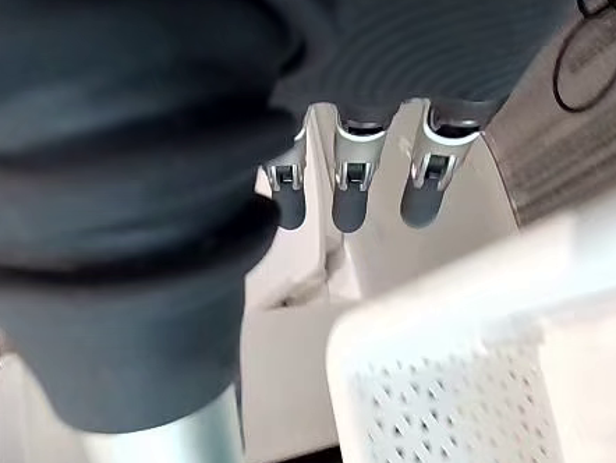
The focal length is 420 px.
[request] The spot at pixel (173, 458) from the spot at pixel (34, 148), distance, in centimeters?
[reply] 4.7
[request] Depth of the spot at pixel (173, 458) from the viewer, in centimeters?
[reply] 6.2
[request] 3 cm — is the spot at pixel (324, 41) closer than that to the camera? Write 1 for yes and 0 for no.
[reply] 0
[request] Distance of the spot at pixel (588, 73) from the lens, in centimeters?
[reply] 64.5
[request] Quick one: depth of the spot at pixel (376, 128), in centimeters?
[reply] 15.5
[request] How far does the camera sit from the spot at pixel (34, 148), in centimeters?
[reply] 4.7
